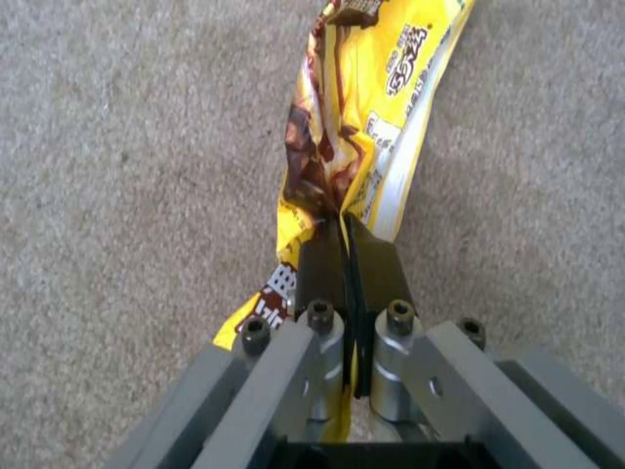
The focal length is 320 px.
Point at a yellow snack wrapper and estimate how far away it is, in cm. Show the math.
Pixel: (376, 57)
Opposite edges: (286, 153), (407, 193)
Apparent size = √((407 - 286)² + (193 - 153)²) = 127 px
Physical size ≈ 5.5 cm
Distance = focal length · physical size / apparent size = 320 · 5.5 / 127 = 13.9 cm
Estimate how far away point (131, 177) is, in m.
0.153
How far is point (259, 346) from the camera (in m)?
0.088
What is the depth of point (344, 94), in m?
0.140
